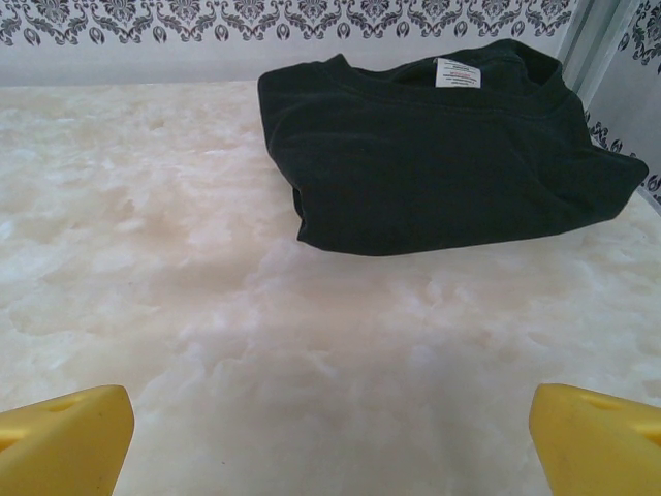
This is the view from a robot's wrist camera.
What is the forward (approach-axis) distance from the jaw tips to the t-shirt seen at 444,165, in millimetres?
approx. 161 mm
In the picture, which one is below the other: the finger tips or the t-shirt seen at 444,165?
the finger tips
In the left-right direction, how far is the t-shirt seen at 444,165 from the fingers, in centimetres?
right: 6.5 cm
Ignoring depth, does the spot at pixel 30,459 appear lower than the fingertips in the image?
yes
